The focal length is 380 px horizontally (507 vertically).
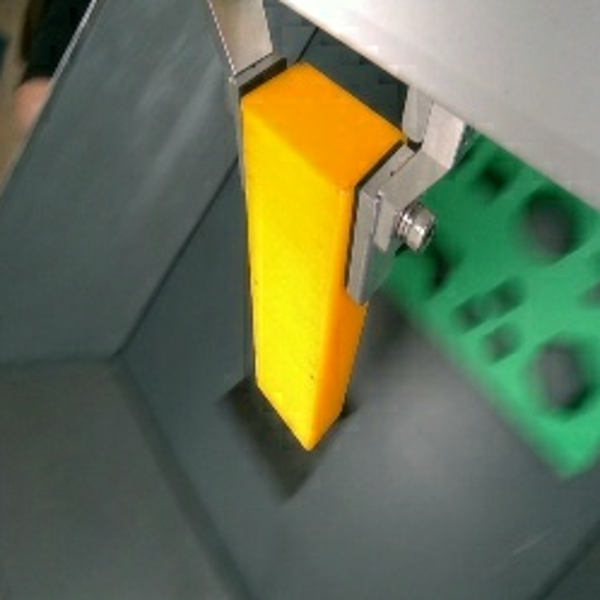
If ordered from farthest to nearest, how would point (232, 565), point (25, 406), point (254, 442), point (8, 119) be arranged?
point (8, 119), point (25, 406), point (232, 565), point (254, 442)

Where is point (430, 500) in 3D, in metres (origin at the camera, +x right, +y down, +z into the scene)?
(0.137, 0.158, 0.396)

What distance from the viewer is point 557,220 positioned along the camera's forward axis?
375 millimetres

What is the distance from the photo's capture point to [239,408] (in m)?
0.456

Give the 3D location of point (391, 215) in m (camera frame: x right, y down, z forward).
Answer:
(0.027, -0.018, 0.110)

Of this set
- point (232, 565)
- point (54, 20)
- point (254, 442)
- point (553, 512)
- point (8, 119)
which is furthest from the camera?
point (8, 119)

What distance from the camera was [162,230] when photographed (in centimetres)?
52.0

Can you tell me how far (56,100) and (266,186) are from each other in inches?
17.62

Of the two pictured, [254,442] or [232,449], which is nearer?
[254,442]

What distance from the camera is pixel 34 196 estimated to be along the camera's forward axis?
1.569 ft

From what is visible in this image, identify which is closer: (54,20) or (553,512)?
(553,512)

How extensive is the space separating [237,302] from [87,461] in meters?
0.254

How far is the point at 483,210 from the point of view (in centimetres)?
35.7

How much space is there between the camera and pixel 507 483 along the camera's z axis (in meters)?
0.373

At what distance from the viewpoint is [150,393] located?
0.540m

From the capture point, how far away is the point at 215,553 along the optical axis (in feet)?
1.575

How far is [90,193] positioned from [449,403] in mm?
482

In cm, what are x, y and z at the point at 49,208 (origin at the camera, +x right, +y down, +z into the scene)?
(-33.0, -9.1, 48.6)

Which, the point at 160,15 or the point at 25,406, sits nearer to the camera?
the point at 160,15

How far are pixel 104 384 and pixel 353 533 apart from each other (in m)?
0.384

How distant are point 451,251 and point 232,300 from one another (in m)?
0.277

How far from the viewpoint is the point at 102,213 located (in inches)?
19.66
